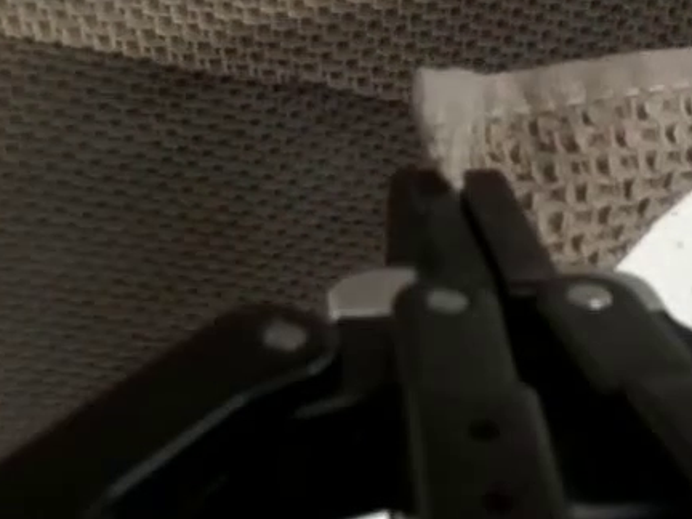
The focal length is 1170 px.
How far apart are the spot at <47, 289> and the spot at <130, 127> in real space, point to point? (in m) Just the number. 0.055
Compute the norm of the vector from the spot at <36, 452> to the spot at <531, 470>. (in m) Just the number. 0.042
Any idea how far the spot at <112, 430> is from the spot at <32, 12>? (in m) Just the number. 0.206
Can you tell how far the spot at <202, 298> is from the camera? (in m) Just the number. 0.349
